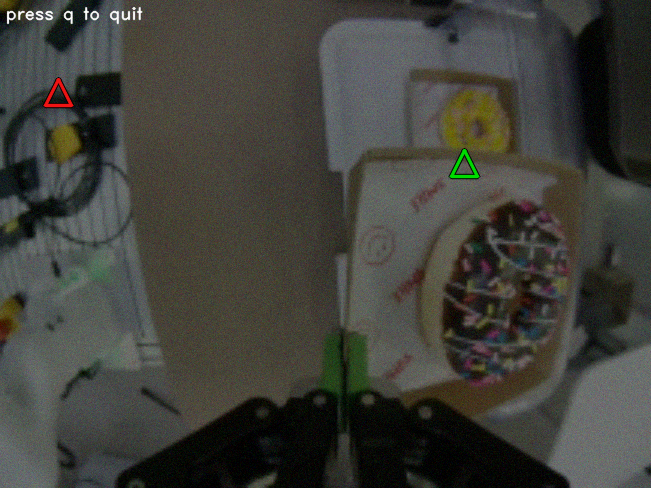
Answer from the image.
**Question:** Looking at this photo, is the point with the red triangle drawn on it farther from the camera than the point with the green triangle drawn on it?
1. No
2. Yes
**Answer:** 2

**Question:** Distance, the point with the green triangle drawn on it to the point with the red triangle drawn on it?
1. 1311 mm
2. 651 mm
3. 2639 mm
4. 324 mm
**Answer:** 2

